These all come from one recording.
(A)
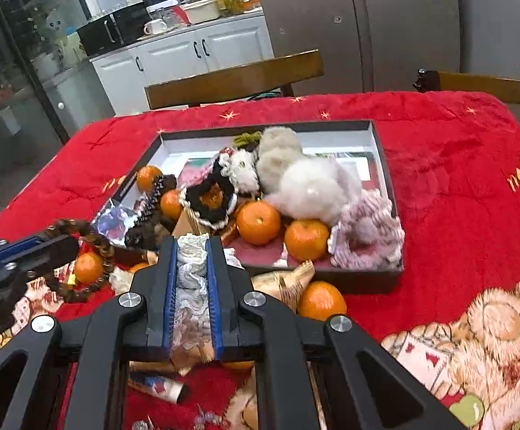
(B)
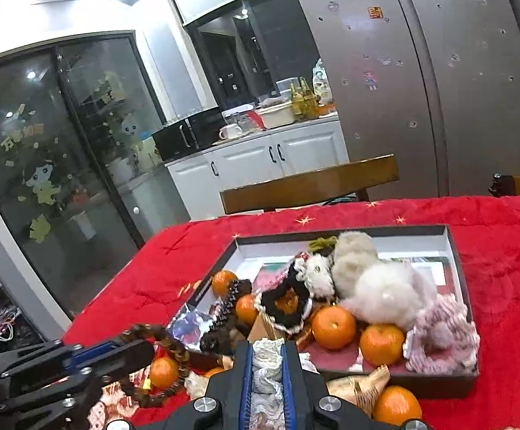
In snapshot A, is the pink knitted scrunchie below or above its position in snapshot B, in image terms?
above
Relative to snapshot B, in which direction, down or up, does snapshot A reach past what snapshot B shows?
down
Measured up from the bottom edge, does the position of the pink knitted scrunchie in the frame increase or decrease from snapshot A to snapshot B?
decrease
